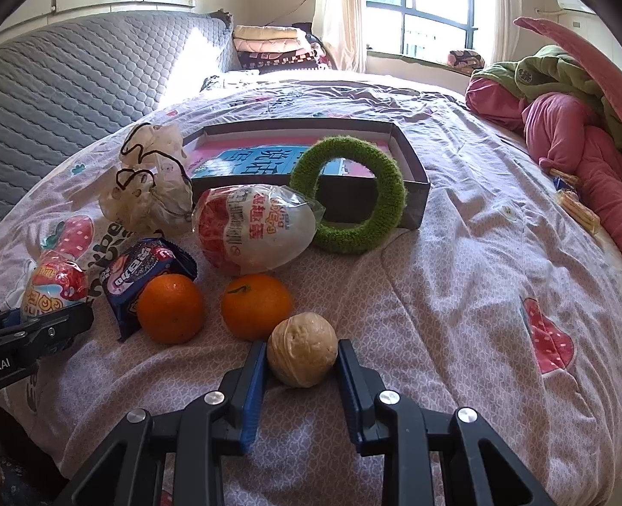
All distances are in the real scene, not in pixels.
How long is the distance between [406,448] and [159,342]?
130 millimetres

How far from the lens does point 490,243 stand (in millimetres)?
192

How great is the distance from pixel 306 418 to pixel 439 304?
3.64 inches

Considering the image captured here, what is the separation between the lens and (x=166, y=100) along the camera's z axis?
90.1 centimetres

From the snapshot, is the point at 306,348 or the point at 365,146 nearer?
the point at 306,348

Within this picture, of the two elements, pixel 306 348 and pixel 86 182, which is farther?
pixel 86 182

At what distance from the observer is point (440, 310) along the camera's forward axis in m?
0.130

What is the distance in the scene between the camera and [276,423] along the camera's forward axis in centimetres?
9.4

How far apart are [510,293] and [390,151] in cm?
23.9

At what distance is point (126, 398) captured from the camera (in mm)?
92

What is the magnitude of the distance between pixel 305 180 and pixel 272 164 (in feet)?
0.426

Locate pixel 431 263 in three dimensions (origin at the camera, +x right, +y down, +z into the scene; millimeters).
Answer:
(78, 6, 158)

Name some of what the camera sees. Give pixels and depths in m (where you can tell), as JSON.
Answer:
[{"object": "beige scrunchie", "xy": [147, 194], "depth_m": 0.173}, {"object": "tan walnut", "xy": [302, 354], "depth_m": 0.099}, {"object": "grey quilted headboard", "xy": [47, 99]}, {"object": "green fuzzy ring", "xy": [393, 194]}, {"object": "blue cookie packet", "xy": [142, 271], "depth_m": 0.139}, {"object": "shallow dark box", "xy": [418, 194], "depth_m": 0.177}]

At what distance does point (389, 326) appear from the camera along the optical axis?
0.132m

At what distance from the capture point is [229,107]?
0.576 meters

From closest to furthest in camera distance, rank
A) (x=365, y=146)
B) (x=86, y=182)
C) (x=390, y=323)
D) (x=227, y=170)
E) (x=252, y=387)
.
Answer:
(x=252, y=387) < (x=390, y=323) < (x=365, y=146) < (x=227, y=170) < (x=86, y=182)

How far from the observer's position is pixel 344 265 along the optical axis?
0.163 metres

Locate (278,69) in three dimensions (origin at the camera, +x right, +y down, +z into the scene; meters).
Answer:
(-0.221, -1.351, 1.587)
